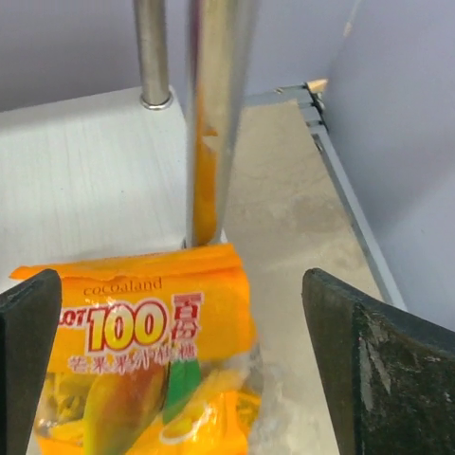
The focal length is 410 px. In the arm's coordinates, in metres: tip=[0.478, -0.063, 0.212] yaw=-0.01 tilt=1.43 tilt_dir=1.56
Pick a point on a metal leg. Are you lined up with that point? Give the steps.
Metal leg: pixel (215, 123)
Where the gripper would land if lowered vertically: (186, 341)
Gap right in the picture ≈ 0.014 m
Gap up in the picture ≈ 0.069 m
Picture right, in the arm's axes = (cos(yaw), sin(yaw)) = (cos(-0.01), sin(-0.01)) = (1.000, -0.010)
Picture up, in the arm's axes = (-sin(yaw), cos(yaw)) = (0.010, 1.000)
Move = gap right · picture right + gap up · picture up = 0.014 · (1.000, -0.010) + 0.069 · (0.010, 1.000) = (0.015, 0.069) m
Target = tip + move = (0.478, -0.063) + (0.015, 0.069) = (0.493, 0.006) m
Length of the move = √(0.015² + 0.069²) = 0.071 m
Lined up (within 0.02 m)? 0.071 ≥ 0.02, so no
